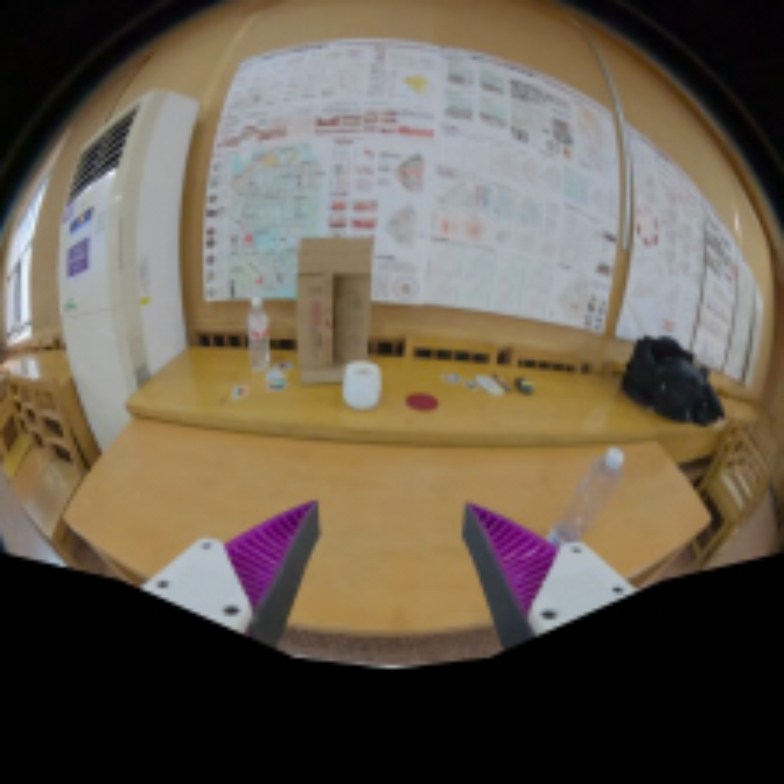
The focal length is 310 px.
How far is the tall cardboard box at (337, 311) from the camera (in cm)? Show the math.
Actual size ≈ 21.2 cm
Edge pixels: (299, 311), (369, 311)
Size in the image = 369 − 299 = 70 px
Distance from the camera = focal length × actual size ÷ size in the image = 310 × 21.2 ÷ 70 = 93.9 cm
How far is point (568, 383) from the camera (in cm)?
105.8
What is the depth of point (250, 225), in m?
0.896
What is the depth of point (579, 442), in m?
0.774
